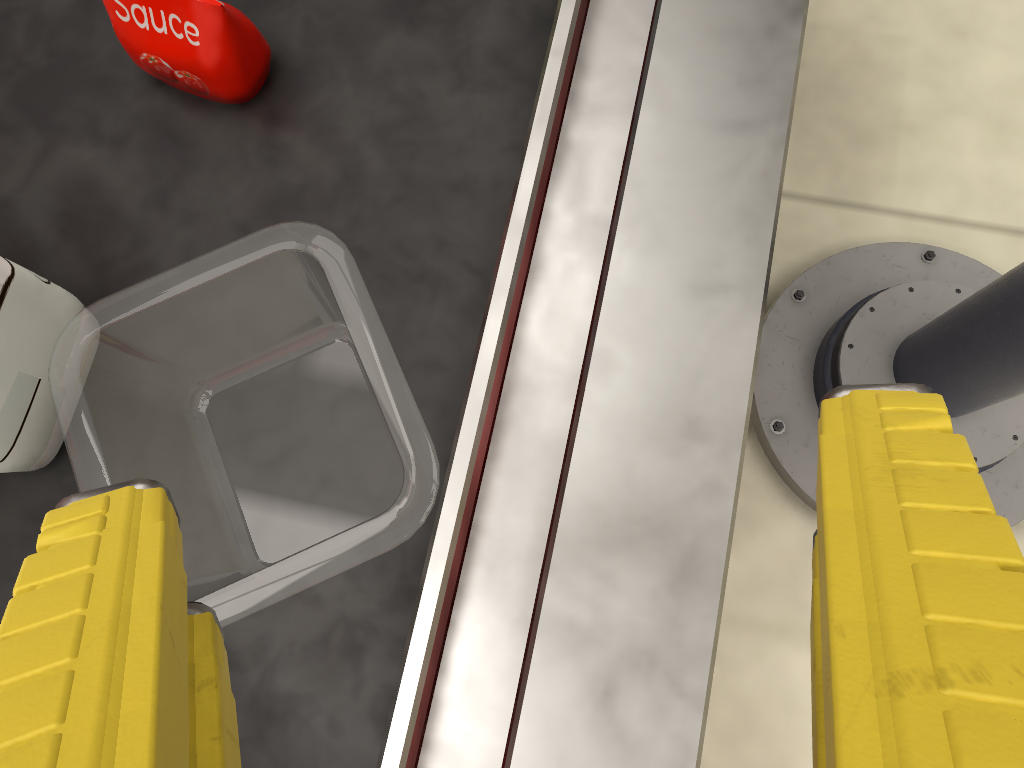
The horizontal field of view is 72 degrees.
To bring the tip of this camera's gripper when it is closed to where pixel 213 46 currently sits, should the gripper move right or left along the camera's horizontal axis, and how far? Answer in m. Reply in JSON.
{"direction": "left", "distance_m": 0.187}

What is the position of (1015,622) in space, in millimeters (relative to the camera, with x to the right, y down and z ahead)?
(53, 25, 75)

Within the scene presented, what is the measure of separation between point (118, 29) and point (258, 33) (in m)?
0.090

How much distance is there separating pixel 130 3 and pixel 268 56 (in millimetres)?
85

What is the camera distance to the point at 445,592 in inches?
15.30

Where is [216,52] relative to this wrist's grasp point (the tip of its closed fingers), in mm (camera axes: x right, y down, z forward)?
(-187, -240, 308)

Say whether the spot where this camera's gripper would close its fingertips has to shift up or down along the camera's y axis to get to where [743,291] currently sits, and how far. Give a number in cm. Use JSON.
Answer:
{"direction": "up", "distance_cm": 8.4}

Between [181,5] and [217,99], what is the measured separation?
0.068 m

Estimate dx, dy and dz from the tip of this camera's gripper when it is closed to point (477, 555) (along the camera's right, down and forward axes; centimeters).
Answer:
(-1.9, 7.4, 27.9)

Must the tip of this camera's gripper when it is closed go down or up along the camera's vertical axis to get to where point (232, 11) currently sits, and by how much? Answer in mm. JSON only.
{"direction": "up", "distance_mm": 264}

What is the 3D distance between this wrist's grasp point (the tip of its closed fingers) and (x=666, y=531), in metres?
0.275

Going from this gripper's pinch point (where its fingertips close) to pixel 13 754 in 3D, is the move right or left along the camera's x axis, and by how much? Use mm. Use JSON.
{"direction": "left", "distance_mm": 52}

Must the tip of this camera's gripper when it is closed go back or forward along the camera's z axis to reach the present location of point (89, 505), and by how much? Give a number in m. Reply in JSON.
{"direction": "back", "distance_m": 0.018}

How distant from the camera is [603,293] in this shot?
43.5 centimetres

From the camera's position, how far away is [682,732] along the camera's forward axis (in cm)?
37.3

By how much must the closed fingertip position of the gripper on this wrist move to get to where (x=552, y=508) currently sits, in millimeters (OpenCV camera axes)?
(26, 46, 283)

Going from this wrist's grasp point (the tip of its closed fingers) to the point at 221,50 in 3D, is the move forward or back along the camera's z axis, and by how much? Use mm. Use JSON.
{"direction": "forward", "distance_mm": 307}

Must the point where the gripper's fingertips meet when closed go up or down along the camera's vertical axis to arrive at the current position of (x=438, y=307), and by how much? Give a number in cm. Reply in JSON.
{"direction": "up", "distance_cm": 7.7}

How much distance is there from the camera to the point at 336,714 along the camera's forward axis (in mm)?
396

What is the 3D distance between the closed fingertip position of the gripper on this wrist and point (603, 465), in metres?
0.272
